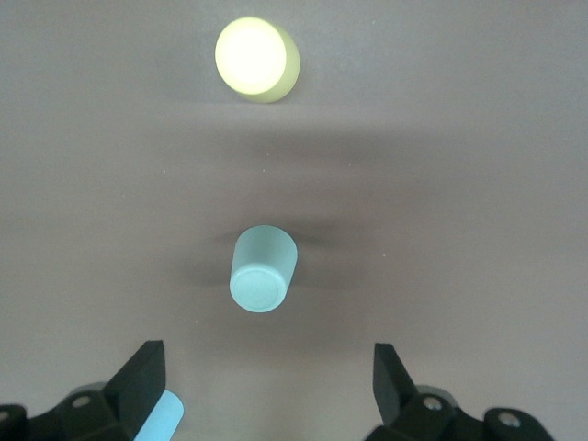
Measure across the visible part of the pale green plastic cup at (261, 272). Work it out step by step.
Real span ≈ 10.1 cm
Edge pixels: (253, 312), (272, 226)
Span in pixels = √((272 − 253)² + (312 − 226)²) = 88 px
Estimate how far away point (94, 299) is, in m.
0.454
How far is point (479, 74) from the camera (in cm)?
35.3
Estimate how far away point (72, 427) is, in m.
0.096
